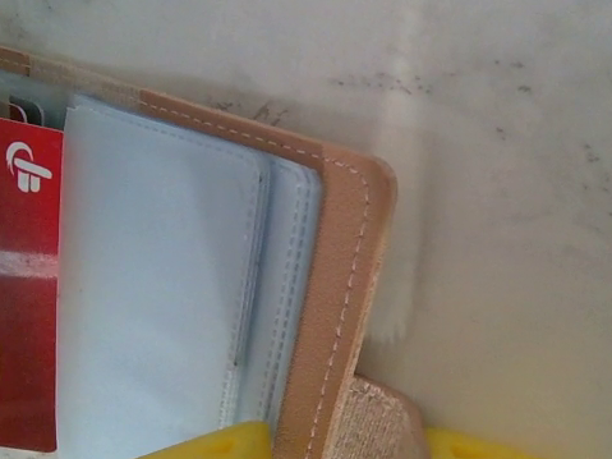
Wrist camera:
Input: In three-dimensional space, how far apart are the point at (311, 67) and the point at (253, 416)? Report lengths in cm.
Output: around 6.4 centimeters
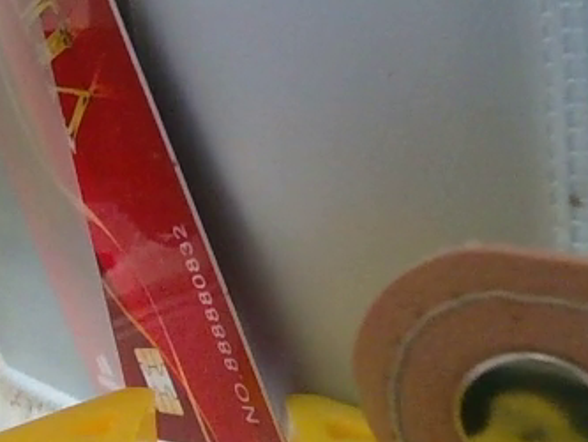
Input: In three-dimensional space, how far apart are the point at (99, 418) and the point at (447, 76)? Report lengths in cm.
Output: around 5.4 centimeters
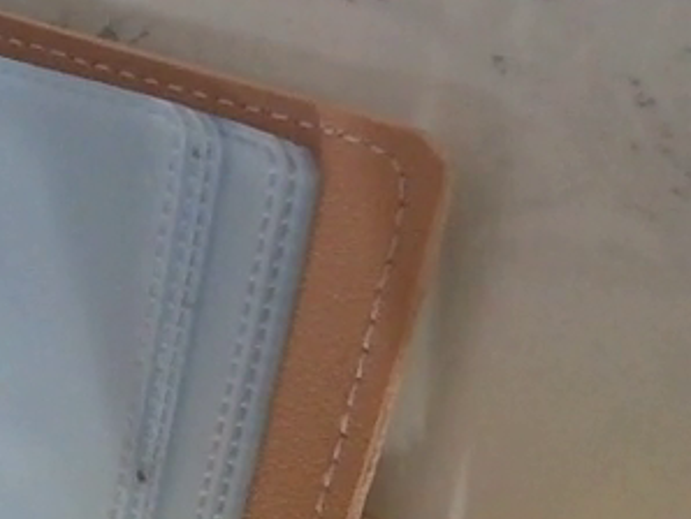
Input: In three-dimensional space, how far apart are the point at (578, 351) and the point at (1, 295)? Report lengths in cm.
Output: around 5.9 centimeters
